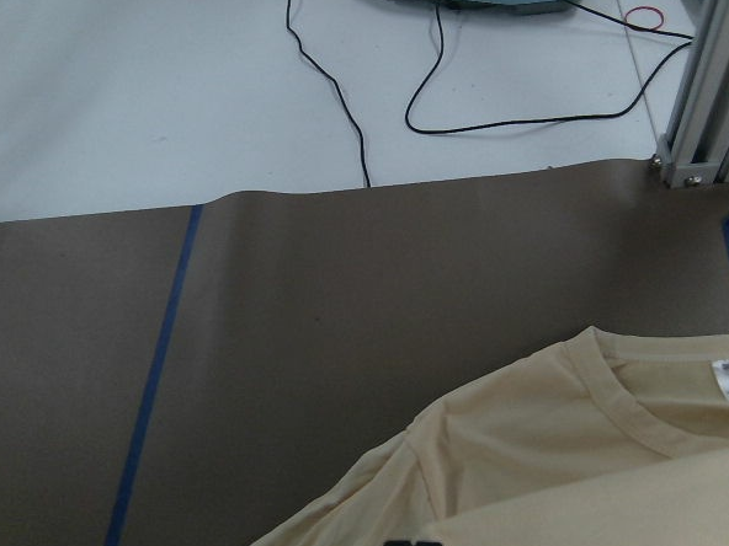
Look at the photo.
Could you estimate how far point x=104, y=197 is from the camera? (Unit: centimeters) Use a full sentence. Point x=104, y=197 is at a depth of 68.2cm.
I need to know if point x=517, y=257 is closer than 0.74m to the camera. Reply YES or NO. YES.
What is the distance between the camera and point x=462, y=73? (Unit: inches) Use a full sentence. Measured from the camera, point x=462, y=73 is 25.9in away.
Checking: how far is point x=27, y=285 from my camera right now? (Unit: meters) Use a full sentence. Point x=27, y=285 is at a depth of 0.491m.
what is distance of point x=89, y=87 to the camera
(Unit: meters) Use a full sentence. Point x=89, y=87 appears at a camera distance of 0.811m.
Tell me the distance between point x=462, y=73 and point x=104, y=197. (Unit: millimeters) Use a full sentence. The distance from point x=462, y=73 to point x=104, y=197 is 449mm.
